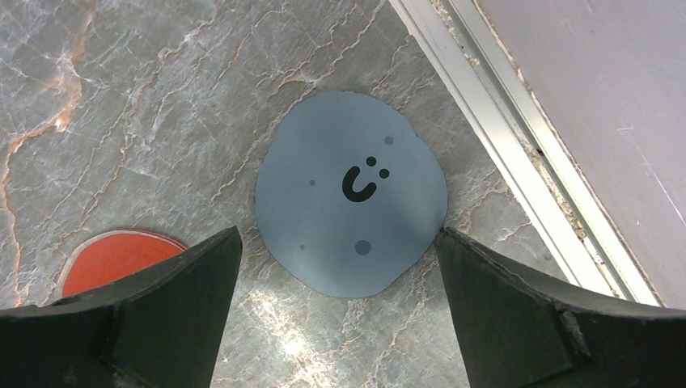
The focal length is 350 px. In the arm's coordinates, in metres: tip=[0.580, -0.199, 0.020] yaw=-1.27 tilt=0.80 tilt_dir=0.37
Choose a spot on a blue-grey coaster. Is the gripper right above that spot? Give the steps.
Blue-grey coaster: pixel (351, 191)
Spot straight below the gripper: (338, 231)
Offset right in the picture ≈ 0.006 m
Offset up in the picture ≈ 0.018 m
Picture right, in the arm's axes = (cos(yaw), sin(yaw)) = (cos(-1.27), sin(-1.27)) = (0.296, -0.955)
Picture up, in the arm's axes = (-sin(yaw), cos(yaw)) = (0.955, 0.296)
Move = offset right · picture right + offset up · picture up = 0.006 · (0.296, -0.955) + 0.018 · (0.955, 0.296) = (0.019, 0.000) m
Target = tip + move = (0.580, -0.199) + (0.019, 0.000) = (0.599, -0.199) m
Distance to move = √(0.019² + 0.000²) = 0.019 m
Lined up (within 0.02 m)? 0.019 < 0.02, so yes
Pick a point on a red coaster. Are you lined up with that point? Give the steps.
Red coaster: pixel (120, 252)
Spot straight below the gripper: (338, 231)
Offset right in the picture ≈ -0.104 m
Offset up in the picture ≈ -0.013 m
Picture right, in the arm's axes = (cos(yaw), sin(yaw)) = (cos(-1.27), sin(-1.27)) = (0.296, -0.955)
Picture up, in the arm's axes = (-sin(yaw), cos(yaw)) = (0.955, 0.296)
Move = offset right · picture right + offset up · picture up = -0.104 · (0.296, -0.955) + (-0.013) · (0.955, 0.296) = (-0.043, 0.095) m
Target = tip + move = (0.580, -0.199) + (-0.043, 0.095) = (0.537, -0.104) m
Distance to move = √((-0.043)² + 0.095²) = 0.104 m
Lined up (within 0.02 m)? 0.104 ≥ 0.02, so no
